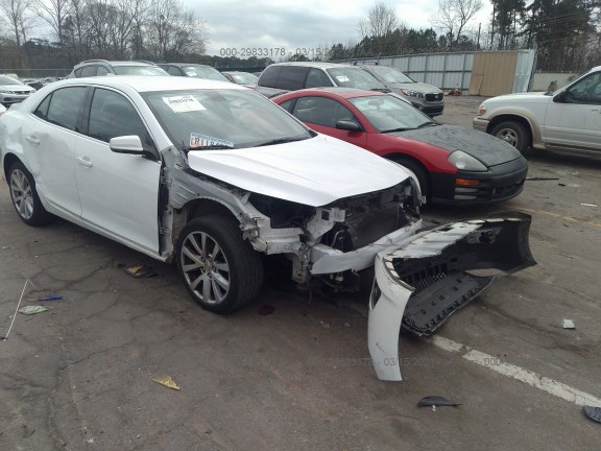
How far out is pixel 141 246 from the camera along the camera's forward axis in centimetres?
419

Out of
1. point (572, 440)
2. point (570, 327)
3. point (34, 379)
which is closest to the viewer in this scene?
point (572, 440)

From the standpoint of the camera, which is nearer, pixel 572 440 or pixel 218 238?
pixel 572 440

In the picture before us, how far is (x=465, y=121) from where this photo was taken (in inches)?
635

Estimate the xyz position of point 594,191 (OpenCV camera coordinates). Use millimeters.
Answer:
(4657, -536, 7650)

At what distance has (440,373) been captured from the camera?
3144mm

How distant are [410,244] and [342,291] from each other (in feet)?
3.04

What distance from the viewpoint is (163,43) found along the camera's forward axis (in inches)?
2204

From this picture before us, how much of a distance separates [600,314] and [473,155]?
261 cm

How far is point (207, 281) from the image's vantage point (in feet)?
12.4

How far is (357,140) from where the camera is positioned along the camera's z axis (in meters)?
6.48

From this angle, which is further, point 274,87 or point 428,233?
point 274,87

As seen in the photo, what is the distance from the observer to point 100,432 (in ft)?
8.61

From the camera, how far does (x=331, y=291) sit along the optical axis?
4.21m

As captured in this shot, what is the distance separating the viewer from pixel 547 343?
3.48 meters

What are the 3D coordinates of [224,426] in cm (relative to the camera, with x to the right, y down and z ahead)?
(-42, 112, 267)

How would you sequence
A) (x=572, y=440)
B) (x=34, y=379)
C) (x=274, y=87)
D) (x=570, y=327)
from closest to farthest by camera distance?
(x=572, y=440) → (x=34, y=379) → (x=570, y=327) → (x=274, y=87)

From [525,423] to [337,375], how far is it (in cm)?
112

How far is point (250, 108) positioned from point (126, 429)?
3.11m

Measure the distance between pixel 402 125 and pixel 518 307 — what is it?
3417 mm

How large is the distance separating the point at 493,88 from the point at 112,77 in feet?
91.7

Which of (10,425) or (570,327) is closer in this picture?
(10,425)

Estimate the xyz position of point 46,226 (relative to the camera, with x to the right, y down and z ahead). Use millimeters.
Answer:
(-3028, 7, 5758)
